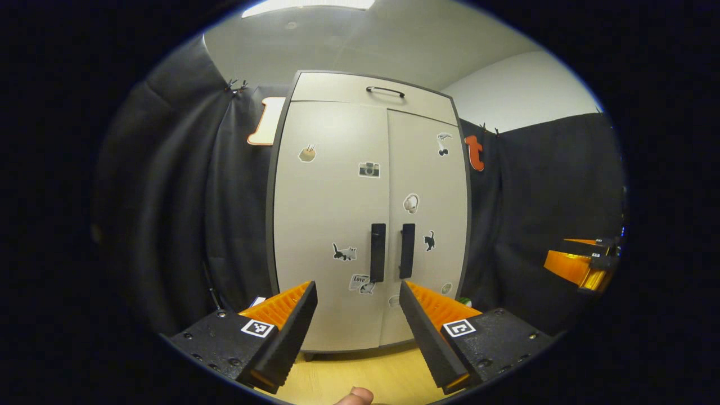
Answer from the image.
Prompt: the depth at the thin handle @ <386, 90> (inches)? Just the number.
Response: 16.7

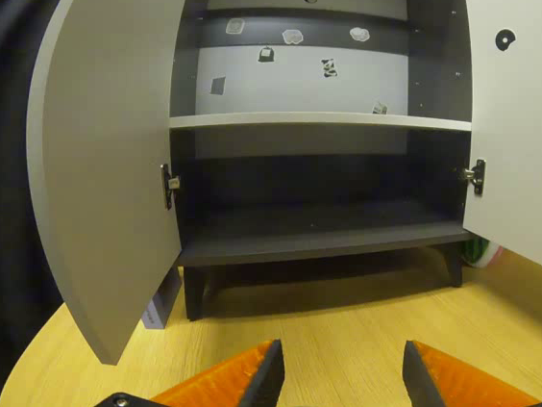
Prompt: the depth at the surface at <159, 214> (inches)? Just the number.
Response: 13.3

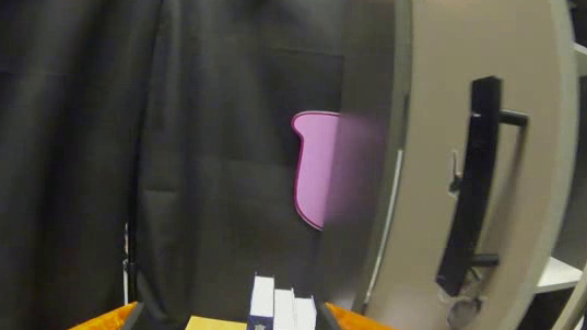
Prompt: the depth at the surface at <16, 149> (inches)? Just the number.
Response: 12.8

